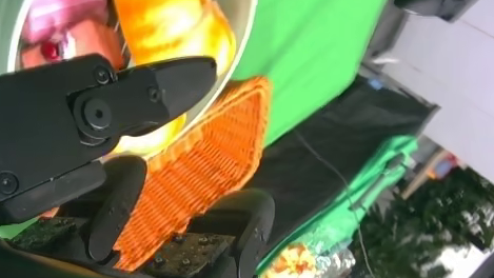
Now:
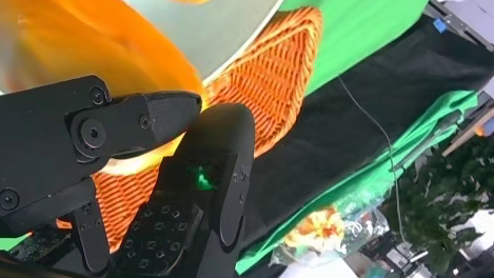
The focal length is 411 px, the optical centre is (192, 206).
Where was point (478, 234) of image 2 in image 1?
[447, 271]
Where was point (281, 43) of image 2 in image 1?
[241, 103]
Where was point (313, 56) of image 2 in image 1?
[267, 112]
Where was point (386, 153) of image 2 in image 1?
[344, 193]
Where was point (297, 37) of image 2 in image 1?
[253, 98]
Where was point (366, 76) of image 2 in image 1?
[319, 129]
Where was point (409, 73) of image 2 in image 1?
[355, 124]
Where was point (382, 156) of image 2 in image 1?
[341, 196]
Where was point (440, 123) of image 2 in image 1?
[389, 165]
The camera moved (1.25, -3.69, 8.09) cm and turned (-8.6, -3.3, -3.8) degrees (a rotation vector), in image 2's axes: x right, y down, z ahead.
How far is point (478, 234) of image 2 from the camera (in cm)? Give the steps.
Same point in image 1: (447, 271)
Lens distortion: small
Without the rotation = (447, 271) rotated by (8.6, 3.3, 3.8) degrees = (474, 228)
Shift in y = 228 − 234 = -6 px, too small to triangulate
Depth by eye ≈ 404.4 cm
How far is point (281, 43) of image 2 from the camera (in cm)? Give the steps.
Same point in image 1: (241, 103)
Lens distortion: small
Without the rotation = (241, 103) rotated by (8.6, 3.3, 3.8) degrees = (278, 38)
Shift in y = 38 − 43 = -5 px, too small to triangulate
Depth by eye ≈ 37.4 cm
